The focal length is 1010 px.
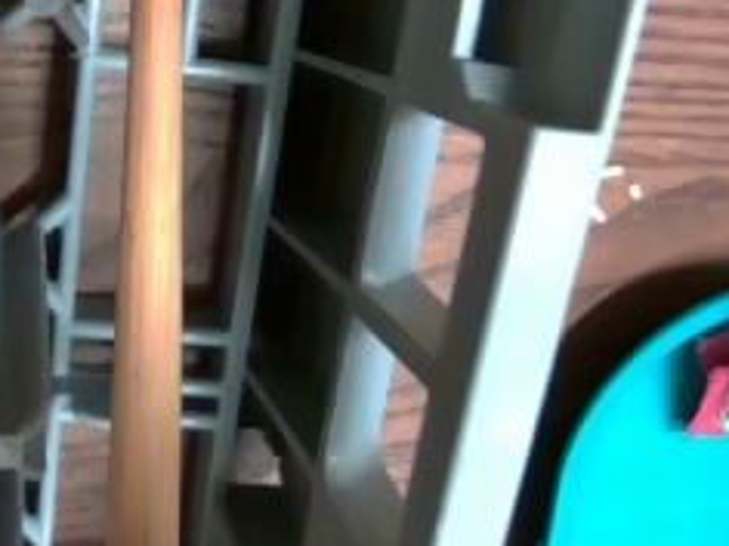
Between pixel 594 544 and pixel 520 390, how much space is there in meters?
0.16

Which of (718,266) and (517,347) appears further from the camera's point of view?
(718,266)

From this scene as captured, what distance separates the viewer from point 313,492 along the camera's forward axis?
0.16 m

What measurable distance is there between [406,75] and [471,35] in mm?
14

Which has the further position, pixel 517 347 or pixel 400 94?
pixel 400 94

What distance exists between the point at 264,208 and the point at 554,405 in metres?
0.10

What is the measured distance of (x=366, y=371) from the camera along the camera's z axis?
0.515ft

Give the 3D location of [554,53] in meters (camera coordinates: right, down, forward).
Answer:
(0.021, -0.025, 0.123)

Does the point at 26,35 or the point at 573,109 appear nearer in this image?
the point at 573,109

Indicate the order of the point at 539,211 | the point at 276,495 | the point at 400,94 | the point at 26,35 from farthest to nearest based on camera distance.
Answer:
1. the point at 276,495
2. the point at 26,35
3. the point at 400,94
4. the point at 539,211

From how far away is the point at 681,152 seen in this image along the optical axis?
243mm

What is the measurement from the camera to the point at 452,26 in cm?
13.1

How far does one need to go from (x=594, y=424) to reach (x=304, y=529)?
0.319ft

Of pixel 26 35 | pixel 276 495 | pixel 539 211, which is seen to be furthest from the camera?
pixel 276 495

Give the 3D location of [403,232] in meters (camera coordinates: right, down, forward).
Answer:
(0.005, -0.006, 0.153)

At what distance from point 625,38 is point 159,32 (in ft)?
0.16

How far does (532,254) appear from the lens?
118mm

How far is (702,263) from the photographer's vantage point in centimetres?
25.4

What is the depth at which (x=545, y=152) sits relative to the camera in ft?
0.38

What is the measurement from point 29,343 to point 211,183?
0.265 feet

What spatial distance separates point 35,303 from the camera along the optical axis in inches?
5.68

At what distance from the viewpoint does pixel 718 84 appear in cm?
24.1

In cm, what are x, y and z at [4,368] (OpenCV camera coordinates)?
(-4.7, 1.3, 12.5)
